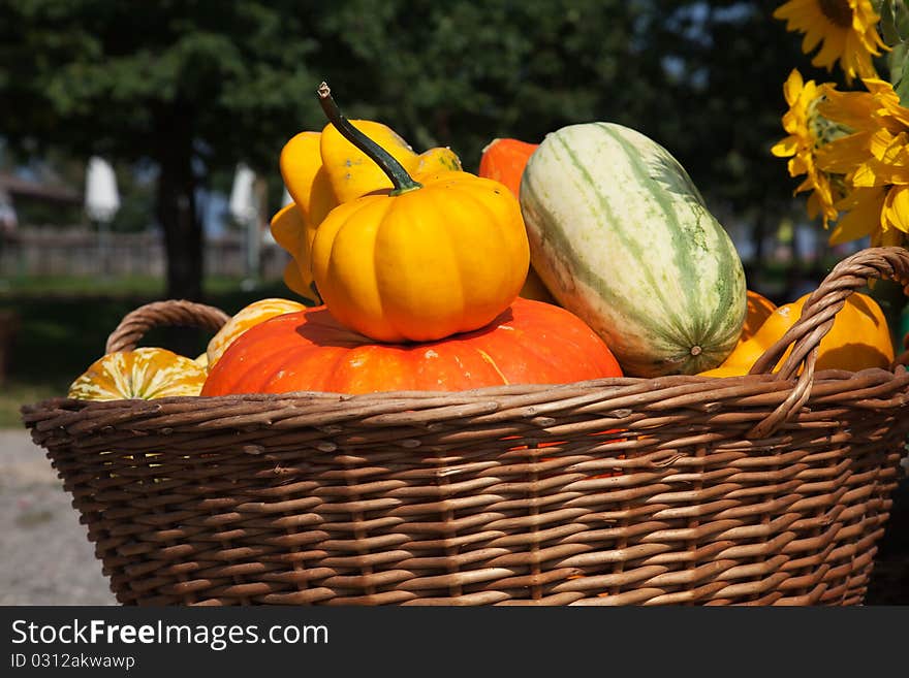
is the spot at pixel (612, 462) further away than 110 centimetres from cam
no
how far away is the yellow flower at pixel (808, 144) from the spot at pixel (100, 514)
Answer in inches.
21.7 inches
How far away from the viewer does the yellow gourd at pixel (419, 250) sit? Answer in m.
0.960 metres
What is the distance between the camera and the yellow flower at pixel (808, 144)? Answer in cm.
110.7 centimetres
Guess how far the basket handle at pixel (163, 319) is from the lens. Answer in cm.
122.1 centimetres
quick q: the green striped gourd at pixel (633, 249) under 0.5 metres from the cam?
no
